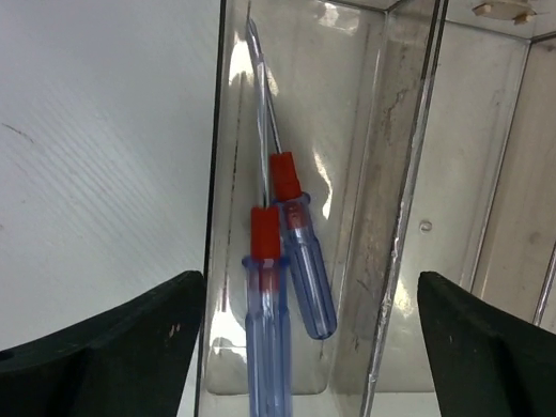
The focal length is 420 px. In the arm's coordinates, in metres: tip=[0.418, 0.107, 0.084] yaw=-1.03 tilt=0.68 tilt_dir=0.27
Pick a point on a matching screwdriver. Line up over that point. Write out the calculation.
Matching screwdriver: pixel (303, 245)
Spot straight below the gripper: (287, 238)
Offset right in the image ~ 0.008 m
Offset up in the image ~ -0.004 m
Image right, in the arm's axes = (cos(yaw), sin(yaw)) = (cos(-1.03), sin(-1.03)) = (0.515, -0.857)
Image up, in the arm's axes = (-sin(yaw), cos(yaw)) = (0.857, 0.515)
Move = offset right * image right + offset up * image up = 0.008 * (0.515, -0.857) + (-0.004) * (0.857, 0.515) = (0.001, -0.009) m
Goal = tip + move = (0.418, 0.107) + (0.001, -0.009) = (0.419, 0.098) m
Distance to move = sqrt(0.001**2 + (-0.009)**2) = 0.009 m
Lined up already (within 0.02 m)? 0.009 < 0.02, so yes
